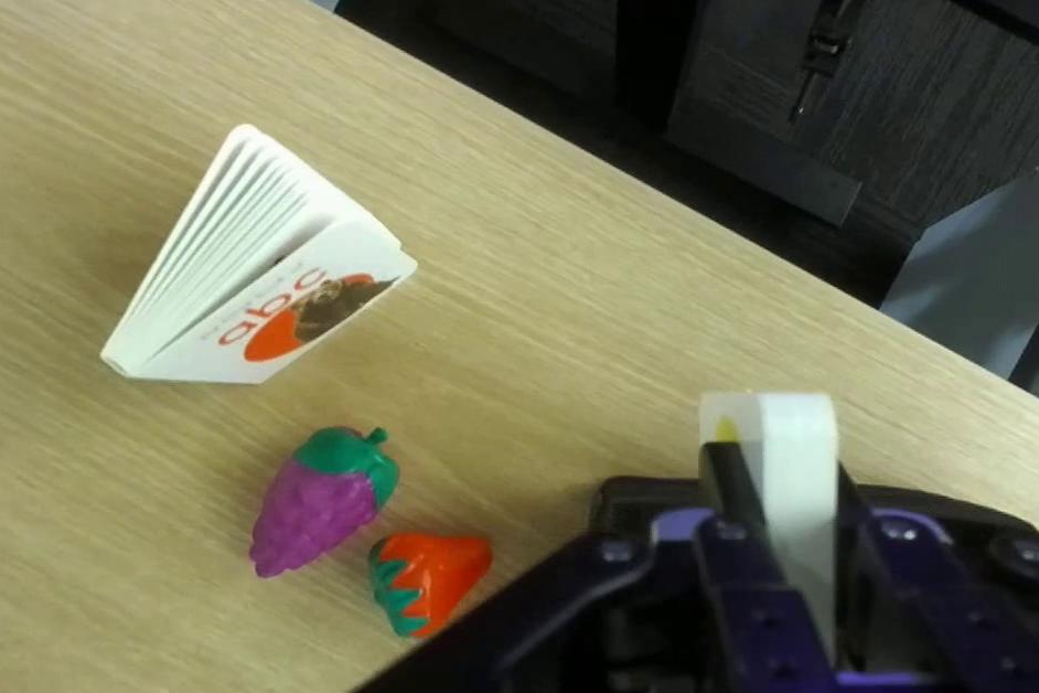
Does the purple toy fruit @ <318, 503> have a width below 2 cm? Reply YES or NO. NO
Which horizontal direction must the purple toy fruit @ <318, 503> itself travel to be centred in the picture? right
